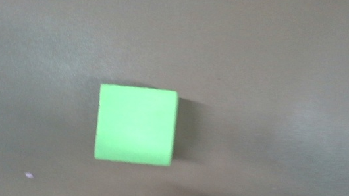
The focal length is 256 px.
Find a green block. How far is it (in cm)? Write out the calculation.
Location: (136, 123)
Opposite edges: (98, 120), (175, 129)
Size in pixels = √((175 - 98)² + (129 - 120)²) = 78 px
Physical size ≈ 6.1 cm
Depth = focal length × physical size / size in pixels = 256 × 6.1 / 78 = 20.0 cm
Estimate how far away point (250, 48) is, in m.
0.250
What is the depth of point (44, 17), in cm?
24.7
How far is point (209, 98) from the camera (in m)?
0.256
